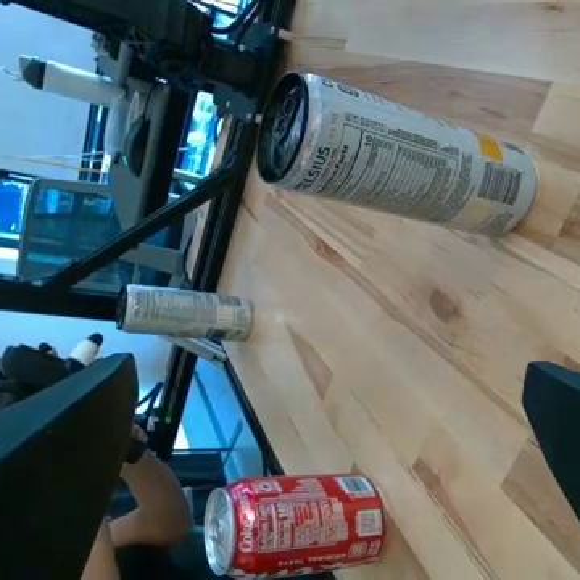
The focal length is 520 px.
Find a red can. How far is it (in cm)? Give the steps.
Pixel: (292, 526)
Opposite edges: (204, 530), (383, 523)
Span in pixels = √((383 - 204)² + (530 - 523)²) = 179 px
Actual span ≈ 12.9 cm
Depth = focal length × actual span / span in pixels = 520 × 12.9 / 179 = 37.5 cm
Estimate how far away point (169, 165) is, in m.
1.12
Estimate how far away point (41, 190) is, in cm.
249.4
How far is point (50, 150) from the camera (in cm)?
277.2
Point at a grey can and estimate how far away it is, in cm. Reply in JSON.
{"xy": [353, 150], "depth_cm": 24.9}
